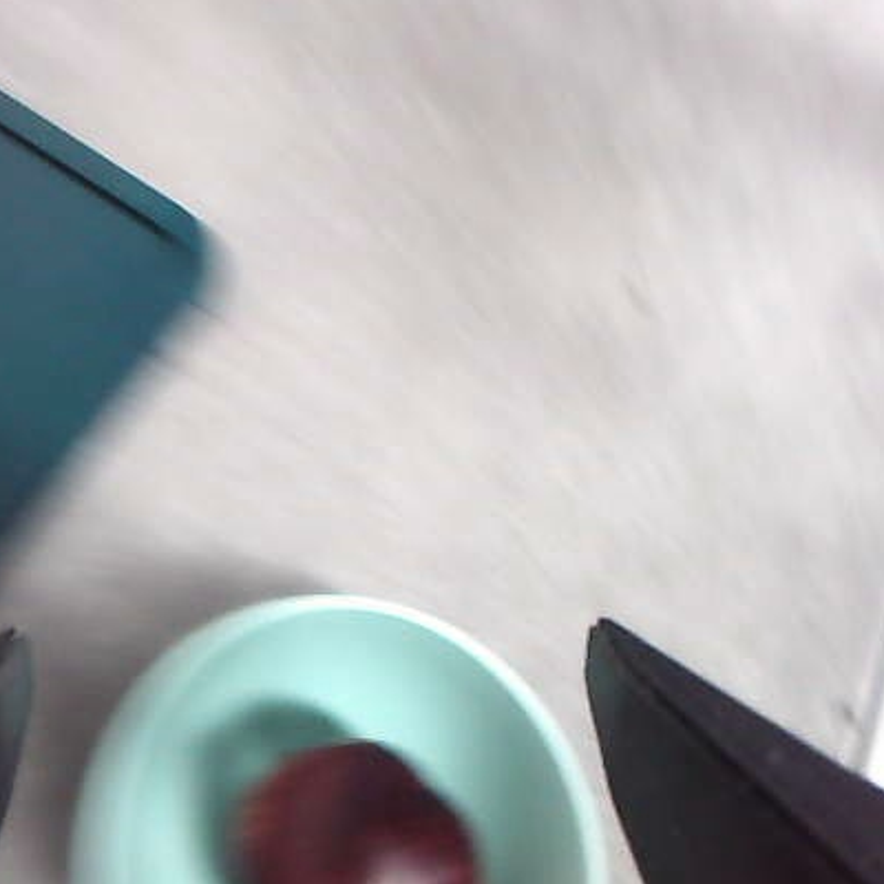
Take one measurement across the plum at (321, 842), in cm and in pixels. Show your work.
Real span ≈ 5.6 cm
Edge pixels: (241, 842), (469, 842)
Span in the image = 469 - 241 = 228 px
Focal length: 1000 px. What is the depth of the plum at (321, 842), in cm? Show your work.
Depth = focal length · real span / span in the image = 1000 · 5.6 / 228 = 24.6 cm
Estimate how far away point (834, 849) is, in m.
0.074
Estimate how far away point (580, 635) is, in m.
0.326
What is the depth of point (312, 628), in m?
0.275
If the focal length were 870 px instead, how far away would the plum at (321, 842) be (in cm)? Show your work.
Depth = focal length · real span / span in the image = 870 · 5.6 / 228 = 21.4 cm
